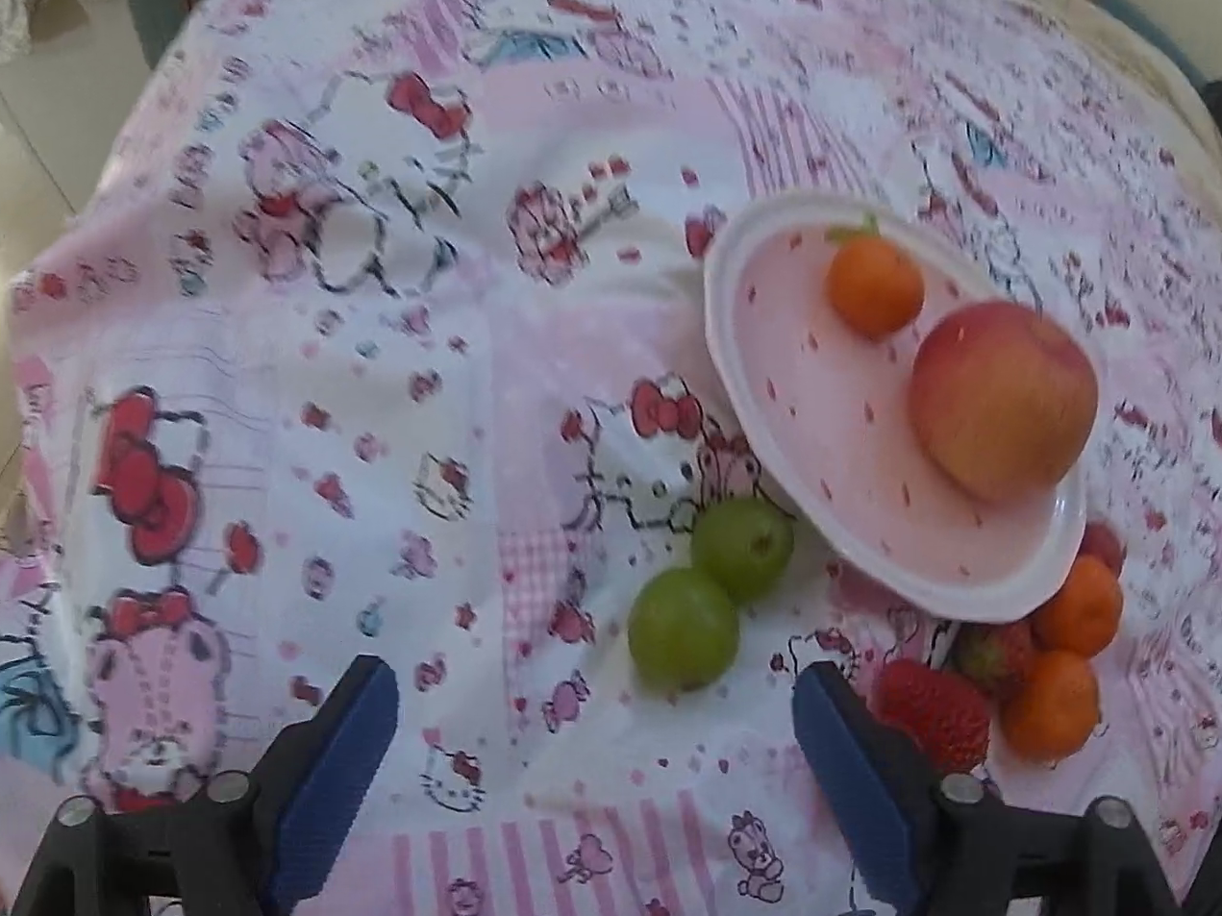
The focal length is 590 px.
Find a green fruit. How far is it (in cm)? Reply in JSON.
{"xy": [683, 628], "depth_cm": 15.4}
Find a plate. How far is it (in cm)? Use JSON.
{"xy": [816, 397], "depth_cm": 21.6}
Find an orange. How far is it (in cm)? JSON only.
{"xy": [875, 284], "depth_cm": 21.0}
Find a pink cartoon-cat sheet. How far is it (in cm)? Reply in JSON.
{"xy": [361, 367], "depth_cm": 16.5}
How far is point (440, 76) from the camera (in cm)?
21.5
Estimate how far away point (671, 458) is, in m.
0.185
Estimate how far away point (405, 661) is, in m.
0.154
